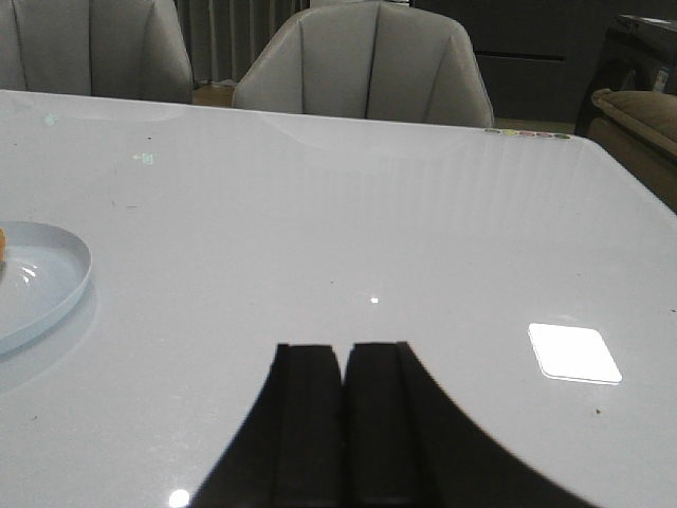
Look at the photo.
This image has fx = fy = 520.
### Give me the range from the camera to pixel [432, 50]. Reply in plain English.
Pixel [432, 50] lies at roughly 38.3 inches from the camera.

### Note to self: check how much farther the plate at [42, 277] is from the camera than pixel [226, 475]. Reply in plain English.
The range offset of the plate at [42, 277] beyond pixel [226, 475] is 14.0 inches.

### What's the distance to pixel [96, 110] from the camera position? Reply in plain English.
From the viewpoint of this photo, pixel [96, 110] is 32.6 inches away.

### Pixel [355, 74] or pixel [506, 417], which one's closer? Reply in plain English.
Checking pixel [506, 417] against pixel [355, 74], the one with less depth is pixel [506, 417].

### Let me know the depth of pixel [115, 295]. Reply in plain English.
The z-distance from the camera to pixel [115, 295] is 16.1 inches.

